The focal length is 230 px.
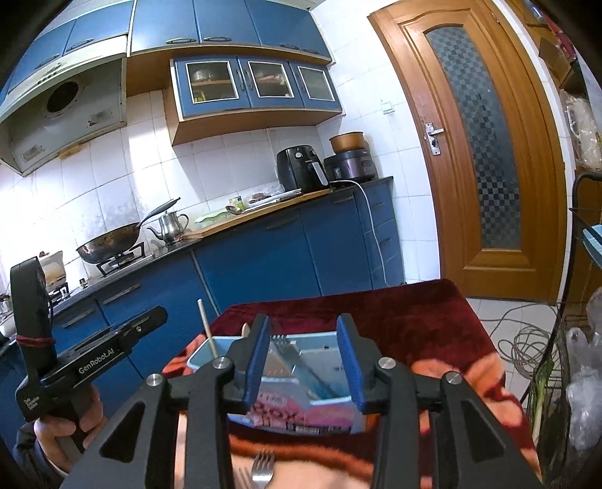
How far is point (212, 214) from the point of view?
1105mm

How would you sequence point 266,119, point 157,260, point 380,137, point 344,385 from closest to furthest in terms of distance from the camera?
point 344,385
point 157,260
point 266,119
point 380,137

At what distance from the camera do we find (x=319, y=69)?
1.19 m

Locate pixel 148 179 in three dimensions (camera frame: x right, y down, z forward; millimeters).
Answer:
(-809, -430, 970)

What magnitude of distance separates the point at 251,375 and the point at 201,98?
118.2 cm

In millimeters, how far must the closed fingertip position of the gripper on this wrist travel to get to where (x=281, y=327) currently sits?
336

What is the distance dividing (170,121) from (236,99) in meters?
0.38

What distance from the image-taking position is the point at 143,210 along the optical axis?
97.0 cm

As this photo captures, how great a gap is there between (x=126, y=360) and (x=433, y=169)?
64.39 inches

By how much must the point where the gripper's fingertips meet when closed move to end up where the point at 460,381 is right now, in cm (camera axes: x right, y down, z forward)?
(5.6, 0.7, -6.9)

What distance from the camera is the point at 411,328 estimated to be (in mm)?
333

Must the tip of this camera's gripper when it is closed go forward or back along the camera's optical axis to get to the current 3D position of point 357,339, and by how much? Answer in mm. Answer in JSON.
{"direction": "back", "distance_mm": 32}

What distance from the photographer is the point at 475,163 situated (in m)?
0.86

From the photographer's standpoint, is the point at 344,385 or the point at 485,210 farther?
the point at 485,210

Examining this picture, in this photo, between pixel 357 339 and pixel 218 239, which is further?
pixel 218 239

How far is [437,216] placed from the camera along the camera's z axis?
3.798 feet

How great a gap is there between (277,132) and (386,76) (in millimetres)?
833

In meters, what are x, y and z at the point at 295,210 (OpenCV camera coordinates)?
(-0.024, -0.210, 0.942)

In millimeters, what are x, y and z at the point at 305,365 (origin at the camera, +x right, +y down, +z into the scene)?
(4, 112, 232)

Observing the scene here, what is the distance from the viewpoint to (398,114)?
1.10 m

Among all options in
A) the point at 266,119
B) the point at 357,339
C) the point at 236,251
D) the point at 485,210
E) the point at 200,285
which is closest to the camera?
the point at 357,339

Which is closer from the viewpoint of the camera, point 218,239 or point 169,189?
point 218,239

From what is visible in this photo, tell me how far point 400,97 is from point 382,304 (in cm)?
129.6

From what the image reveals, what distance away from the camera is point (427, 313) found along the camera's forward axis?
35.1 centimetres

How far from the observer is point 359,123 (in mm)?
1336

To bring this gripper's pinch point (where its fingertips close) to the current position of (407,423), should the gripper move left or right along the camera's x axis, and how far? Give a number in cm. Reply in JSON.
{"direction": "right", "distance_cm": 2.9}

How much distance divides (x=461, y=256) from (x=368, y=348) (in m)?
1.36
